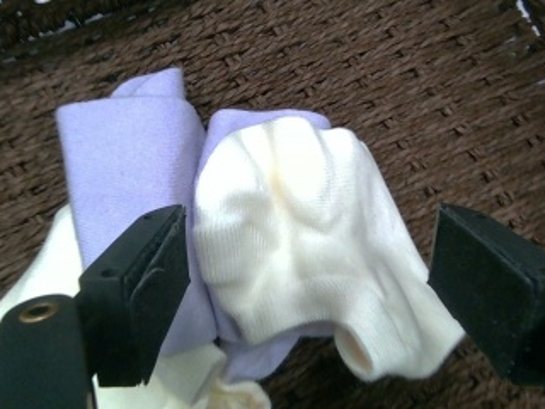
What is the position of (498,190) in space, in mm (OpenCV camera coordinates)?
(102, -7, 166)

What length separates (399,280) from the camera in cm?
12.3

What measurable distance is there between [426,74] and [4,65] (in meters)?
0.19

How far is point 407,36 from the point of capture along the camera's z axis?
0.18 metres

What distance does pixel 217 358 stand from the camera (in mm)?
112

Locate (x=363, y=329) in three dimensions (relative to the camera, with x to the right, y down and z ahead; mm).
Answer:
(30, 41, 122)

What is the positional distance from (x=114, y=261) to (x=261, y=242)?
6.1 centimetres

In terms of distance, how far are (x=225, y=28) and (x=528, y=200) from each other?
0.521 feet

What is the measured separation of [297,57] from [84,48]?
95 millimetres

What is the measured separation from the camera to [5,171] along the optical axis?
0.492 feet

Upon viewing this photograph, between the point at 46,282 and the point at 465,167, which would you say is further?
the point at 465,167

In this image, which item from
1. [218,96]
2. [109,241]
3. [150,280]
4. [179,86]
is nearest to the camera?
[150,280]

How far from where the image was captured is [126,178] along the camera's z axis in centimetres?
11.5

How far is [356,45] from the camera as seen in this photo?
0.17m

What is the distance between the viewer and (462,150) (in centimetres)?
16.8

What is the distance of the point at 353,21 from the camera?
0.17 m

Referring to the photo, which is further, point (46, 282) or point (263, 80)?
point (263, 80)

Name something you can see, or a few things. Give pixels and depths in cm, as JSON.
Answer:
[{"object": "cream rolled sock", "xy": [314, 256], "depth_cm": 12.6}, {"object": "lilac sock", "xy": [125, 162], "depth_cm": 11.6}]
